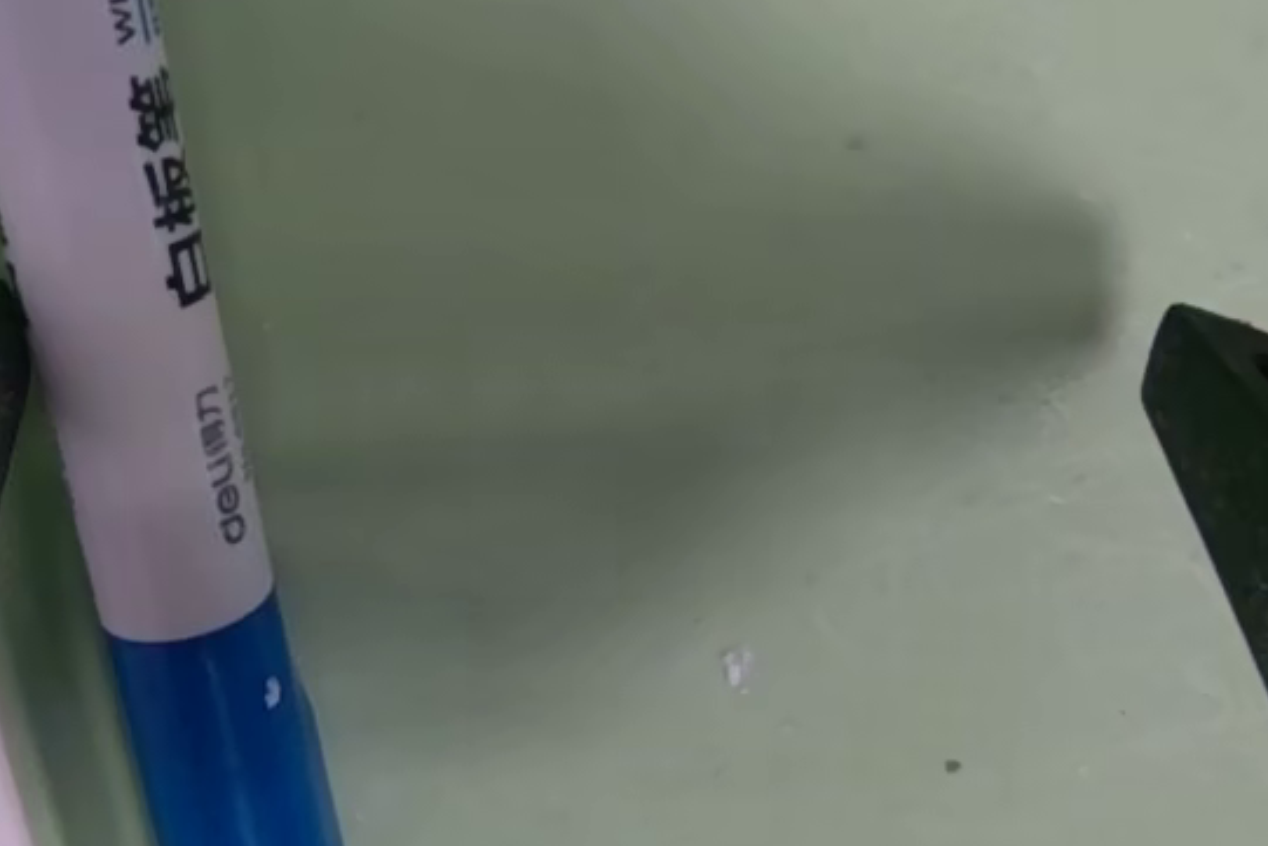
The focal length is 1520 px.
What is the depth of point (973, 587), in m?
0.145
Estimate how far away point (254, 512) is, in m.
0.133
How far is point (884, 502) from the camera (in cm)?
14.2
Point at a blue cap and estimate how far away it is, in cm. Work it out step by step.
Position in the image: (223, 739)
Edges: (151, 821), (326, 777)
Size in pixels = √((326 − 151)² + (821 − 777)²) = 180 px
Real size ≈ 1.6 cm
Distance from the camera = focal length × real size ÷ size in pixels = 1520 × 1.6 ÷ 180 = 13.5 cm
